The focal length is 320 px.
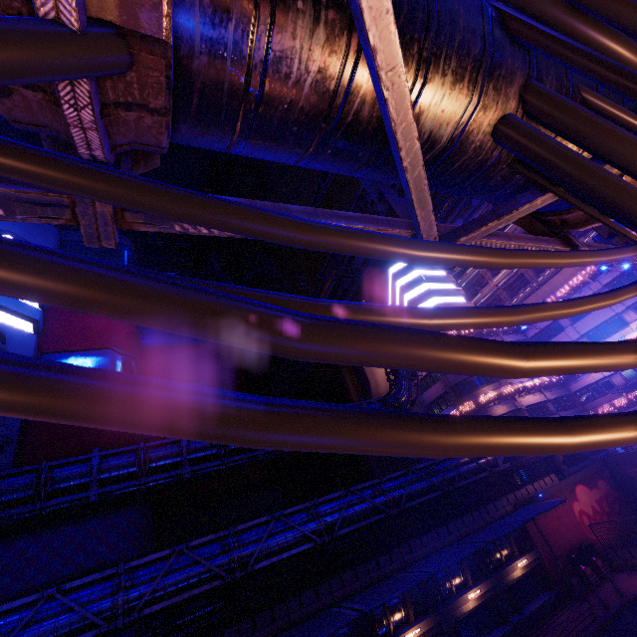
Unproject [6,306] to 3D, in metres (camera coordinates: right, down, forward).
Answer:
(-22.64, -0.90, 23.11)

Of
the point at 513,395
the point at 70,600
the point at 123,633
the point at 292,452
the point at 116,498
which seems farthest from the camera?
the point at 513,395

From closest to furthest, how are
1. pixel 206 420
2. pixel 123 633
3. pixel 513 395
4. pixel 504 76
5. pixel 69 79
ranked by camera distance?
pixel 206 420 → pixel 69 79 → pixel 504 76 → pixel 123 633 → pixel 513 395

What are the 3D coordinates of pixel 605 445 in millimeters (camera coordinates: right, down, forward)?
(1079, 477, 1196)

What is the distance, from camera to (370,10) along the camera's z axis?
1.30m

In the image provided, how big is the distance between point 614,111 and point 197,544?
2282 cm

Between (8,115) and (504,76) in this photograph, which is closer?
(8,115)

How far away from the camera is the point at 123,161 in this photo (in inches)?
81.0

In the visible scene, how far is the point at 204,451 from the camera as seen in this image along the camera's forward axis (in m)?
22.2

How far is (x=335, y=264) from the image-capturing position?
2409 centimetres

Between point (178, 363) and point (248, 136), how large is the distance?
37.5 meters

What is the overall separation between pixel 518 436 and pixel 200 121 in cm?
212

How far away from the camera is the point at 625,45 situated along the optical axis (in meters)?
2.25

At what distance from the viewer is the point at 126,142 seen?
6.06ft

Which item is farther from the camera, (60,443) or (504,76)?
(60,443)

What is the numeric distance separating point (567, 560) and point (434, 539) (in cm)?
1131

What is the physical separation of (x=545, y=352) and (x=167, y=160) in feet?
229

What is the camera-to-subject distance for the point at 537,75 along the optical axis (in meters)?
2.31

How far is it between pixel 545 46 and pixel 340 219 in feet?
5.51

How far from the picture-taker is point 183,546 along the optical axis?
1562cm

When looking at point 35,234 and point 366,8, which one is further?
point 35,234

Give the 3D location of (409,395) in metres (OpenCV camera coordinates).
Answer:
(9.25, 7.83, 32.34)

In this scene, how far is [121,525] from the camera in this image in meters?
19.2
